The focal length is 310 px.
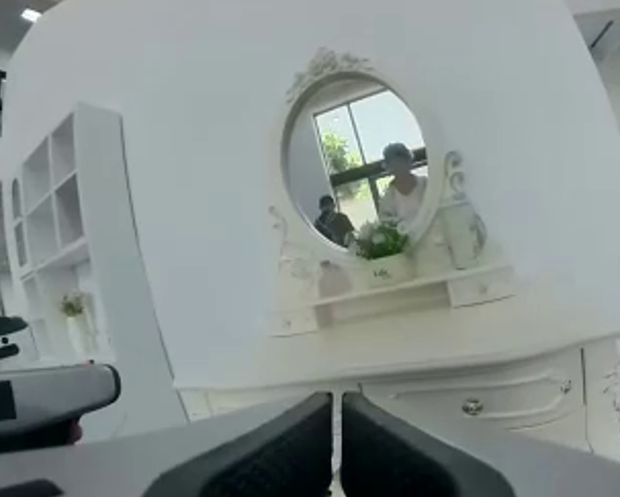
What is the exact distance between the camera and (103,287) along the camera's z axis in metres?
1.178

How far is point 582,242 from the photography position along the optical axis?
0.682 m

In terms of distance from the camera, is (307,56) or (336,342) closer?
(336,342)

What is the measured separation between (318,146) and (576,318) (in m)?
0.850

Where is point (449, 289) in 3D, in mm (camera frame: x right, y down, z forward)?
(349, 104, 728)

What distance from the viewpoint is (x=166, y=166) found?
4.119 feet

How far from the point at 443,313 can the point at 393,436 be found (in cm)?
73.2

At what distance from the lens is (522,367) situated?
0.406 meters

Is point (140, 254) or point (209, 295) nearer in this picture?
point (209, 295)

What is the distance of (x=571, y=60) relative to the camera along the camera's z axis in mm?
643

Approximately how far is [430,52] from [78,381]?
1.049 metres

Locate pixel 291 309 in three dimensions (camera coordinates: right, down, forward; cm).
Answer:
(-5.6, 18.1, 90.3)

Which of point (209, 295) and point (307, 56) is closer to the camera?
point (307, 56)

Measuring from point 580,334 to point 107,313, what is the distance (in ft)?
4.922

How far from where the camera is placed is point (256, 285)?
43.03 inches

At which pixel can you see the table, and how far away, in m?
[443, 344], 0.542 m

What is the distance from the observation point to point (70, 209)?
51.93 inches

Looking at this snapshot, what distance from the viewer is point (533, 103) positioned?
703 mm
